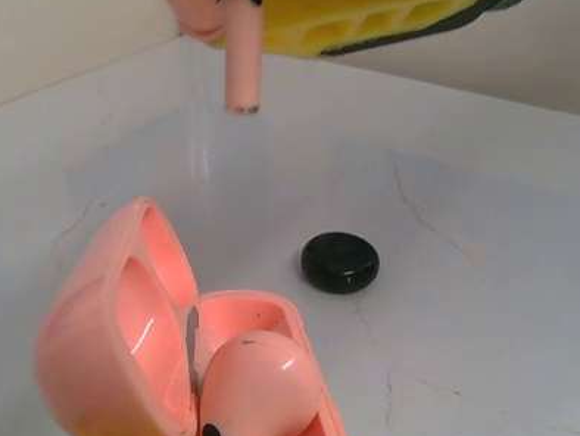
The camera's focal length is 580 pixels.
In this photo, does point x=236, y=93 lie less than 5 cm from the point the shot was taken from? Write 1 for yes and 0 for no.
0
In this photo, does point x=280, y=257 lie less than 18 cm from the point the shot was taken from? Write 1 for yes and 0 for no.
0
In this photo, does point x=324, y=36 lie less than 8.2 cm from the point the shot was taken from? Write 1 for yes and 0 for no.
0
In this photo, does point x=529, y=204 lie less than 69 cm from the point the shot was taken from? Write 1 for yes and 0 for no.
1
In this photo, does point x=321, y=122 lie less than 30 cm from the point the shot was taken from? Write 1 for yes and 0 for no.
0
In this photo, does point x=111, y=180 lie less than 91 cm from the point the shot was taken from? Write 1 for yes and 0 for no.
1
